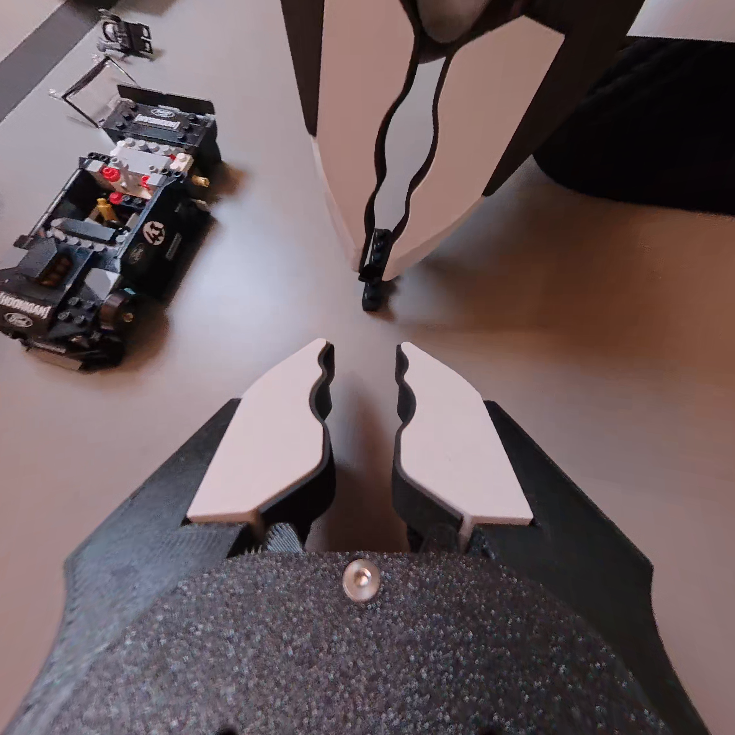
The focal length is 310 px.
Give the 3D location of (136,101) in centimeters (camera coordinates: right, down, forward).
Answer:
(-14.4, -16.6, 19.2)

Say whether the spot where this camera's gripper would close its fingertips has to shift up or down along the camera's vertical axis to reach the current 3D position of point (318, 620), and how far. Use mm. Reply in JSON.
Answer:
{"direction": "down", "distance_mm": 46}

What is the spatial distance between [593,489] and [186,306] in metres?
0.230

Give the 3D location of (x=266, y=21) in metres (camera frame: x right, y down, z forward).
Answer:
(-0.084, -0.288, 0.257)

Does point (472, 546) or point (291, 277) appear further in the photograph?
point (291, 277)

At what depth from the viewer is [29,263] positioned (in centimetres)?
14.5

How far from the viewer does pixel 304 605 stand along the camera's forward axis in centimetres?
4.6

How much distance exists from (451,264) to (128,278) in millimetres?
175

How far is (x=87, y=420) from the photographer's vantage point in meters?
0.159

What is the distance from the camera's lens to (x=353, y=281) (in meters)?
0.180

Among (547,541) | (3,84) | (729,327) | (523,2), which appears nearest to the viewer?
(547,541)

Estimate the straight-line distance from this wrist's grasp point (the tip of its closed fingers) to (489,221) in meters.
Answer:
0.120

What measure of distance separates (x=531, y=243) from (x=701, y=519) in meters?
0.157

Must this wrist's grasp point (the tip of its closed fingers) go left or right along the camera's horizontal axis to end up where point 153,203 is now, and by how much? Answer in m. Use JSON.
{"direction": "left", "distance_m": 0.114}

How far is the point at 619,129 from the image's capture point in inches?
7.18

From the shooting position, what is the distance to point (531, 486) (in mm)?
69

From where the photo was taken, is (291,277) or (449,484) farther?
(291,277)

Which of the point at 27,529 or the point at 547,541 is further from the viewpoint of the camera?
the point at 27,529

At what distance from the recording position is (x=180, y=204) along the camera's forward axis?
17.6cm

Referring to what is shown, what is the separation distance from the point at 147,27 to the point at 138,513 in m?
0.360

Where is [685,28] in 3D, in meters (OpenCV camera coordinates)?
(0.244, -0.261, 0.237)

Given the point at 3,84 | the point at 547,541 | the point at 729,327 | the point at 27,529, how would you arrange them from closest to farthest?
the point at 547,541
the point at 27,529
the point at 729,327
the point at 3,84

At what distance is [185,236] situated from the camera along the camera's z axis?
0.186 m

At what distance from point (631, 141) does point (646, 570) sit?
225 millimetres

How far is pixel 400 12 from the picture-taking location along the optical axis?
83mm

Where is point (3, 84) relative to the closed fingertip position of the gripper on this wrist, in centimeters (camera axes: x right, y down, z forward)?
(-28.4, -21.3, 9.8)

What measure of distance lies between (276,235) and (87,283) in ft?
0.325
